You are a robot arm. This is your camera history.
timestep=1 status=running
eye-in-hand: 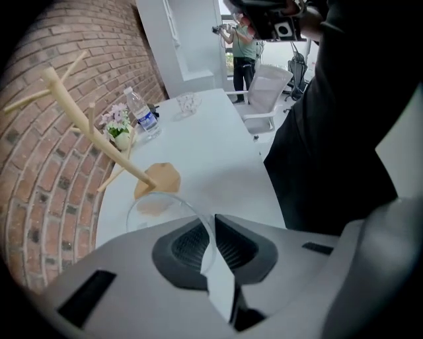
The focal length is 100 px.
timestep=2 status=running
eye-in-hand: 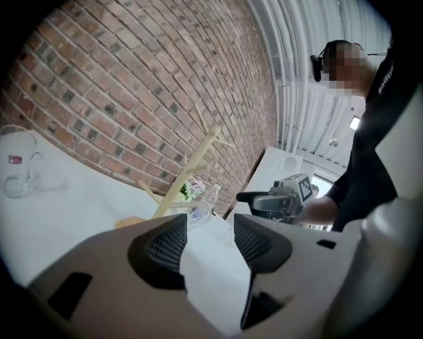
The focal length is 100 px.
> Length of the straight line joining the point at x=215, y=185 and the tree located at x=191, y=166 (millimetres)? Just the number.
265
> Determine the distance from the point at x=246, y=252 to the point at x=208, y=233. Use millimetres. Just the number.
445
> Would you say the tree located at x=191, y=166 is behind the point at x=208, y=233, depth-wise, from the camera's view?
No
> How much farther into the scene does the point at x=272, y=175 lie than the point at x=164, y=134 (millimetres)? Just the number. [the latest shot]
829
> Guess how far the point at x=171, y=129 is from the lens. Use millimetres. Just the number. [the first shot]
419
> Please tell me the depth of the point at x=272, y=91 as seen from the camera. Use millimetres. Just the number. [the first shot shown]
619
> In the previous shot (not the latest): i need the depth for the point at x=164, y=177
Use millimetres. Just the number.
276
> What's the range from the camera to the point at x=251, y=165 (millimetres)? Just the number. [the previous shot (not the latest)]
268
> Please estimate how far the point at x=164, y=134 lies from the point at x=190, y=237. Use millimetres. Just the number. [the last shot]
447
